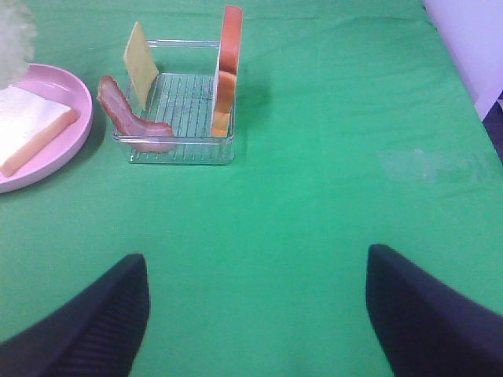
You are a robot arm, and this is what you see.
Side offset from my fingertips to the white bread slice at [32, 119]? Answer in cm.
The left/right gap between the gripper fingers and the white bread slice at [32, 119] measures 25.2 centimetres left.
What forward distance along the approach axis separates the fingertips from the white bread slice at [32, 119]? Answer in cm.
Measured along the approach axis, the fingertips are short of the white bread slice at [32, 119] by 36.6 centimetres.
